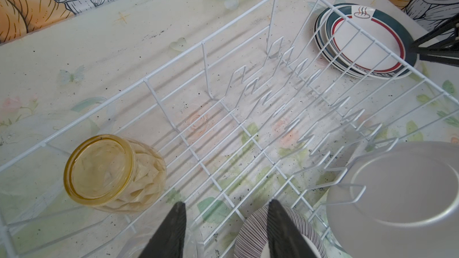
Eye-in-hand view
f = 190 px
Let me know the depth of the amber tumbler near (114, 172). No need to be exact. 18 cm.
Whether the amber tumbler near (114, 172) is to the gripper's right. No.
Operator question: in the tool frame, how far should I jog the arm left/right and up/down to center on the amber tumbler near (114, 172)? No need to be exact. Left: 11 cm, down: 5 cm.
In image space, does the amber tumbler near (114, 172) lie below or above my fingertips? Above.
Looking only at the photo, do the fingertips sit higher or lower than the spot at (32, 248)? Higher.
